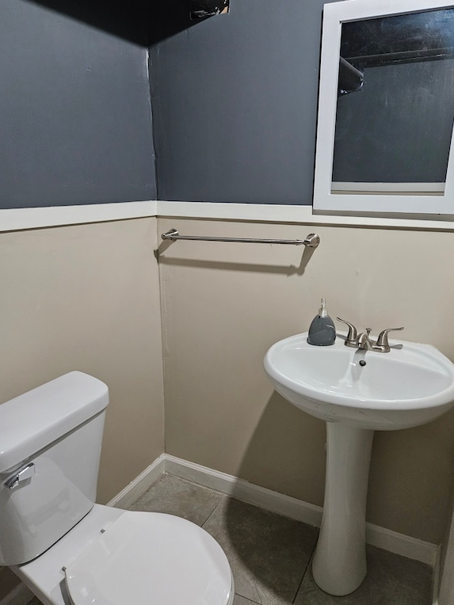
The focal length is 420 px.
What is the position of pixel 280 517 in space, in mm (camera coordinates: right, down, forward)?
(229, 913, 1774)

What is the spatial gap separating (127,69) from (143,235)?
592mm

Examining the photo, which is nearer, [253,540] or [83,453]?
[83,453]

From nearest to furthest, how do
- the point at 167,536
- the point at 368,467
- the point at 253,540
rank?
the point at 167,536 < the point at 368,467 < the point at 253,540

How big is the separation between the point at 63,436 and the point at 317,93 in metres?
1.28

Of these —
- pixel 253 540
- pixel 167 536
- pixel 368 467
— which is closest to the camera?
pixel 167 536

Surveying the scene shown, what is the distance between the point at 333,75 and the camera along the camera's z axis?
1.32 m

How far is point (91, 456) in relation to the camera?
1226 millimetres

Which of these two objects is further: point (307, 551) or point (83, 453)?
point (307, 551)

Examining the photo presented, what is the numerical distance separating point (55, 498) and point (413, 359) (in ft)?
3.67

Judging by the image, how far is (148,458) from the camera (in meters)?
1.92

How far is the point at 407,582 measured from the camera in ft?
4.83

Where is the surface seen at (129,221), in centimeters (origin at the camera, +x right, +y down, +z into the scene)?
(-37, -31, 162)

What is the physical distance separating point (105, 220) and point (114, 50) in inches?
22.6

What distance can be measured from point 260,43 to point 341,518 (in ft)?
5.29

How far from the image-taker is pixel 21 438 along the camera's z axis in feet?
3.32

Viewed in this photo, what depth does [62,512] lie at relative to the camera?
115cm

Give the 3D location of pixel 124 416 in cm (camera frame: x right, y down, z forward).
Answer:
(-41, 47, 172)

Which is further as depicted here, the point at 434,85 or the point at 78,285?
the point at 78,285

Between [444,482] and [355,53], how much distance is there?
56.9 inches

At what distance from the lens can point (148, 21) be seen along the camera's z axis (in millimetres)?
1589

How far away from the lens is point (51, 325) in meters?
1.36

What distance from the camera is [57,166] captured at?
4.30ft
